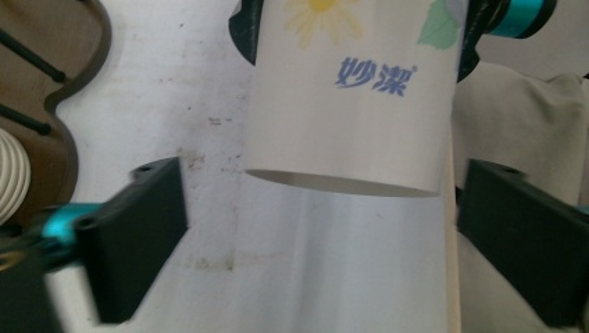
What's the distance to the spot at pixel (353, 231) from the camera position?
The depth is 20.0 centimetres.
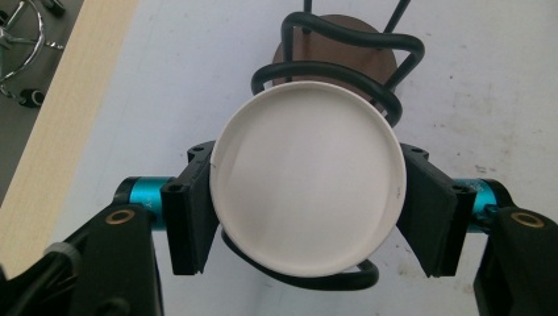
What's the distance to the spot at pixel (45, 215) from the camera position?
The depth is 26.8 centimetres.
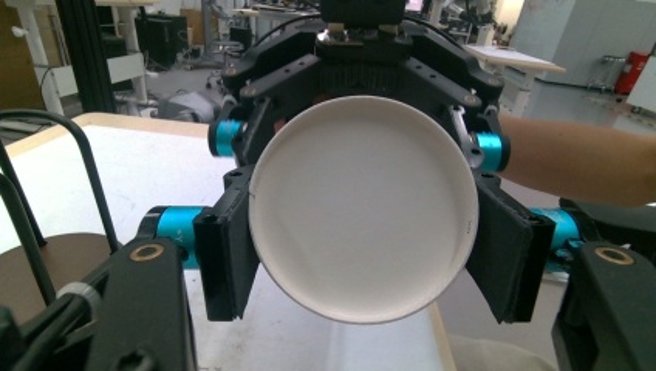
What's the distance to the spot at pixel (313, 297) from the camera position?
The depth is 7.7 centimetres.
